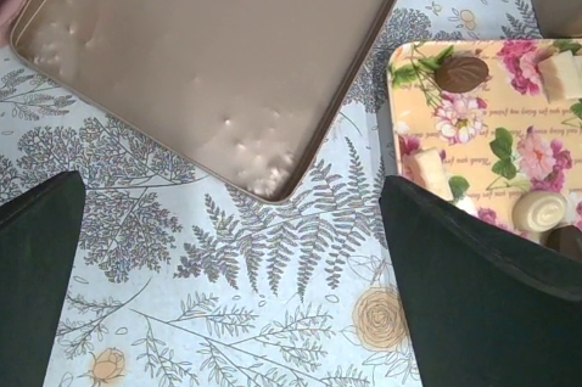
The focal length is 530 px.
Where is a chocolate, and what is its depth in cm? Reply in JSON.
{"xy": [464, 71], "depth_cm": 36.7}
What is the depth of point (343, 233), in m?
0.345
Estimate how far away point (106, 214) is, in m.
0.319
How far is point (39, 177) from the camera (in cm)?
31.6
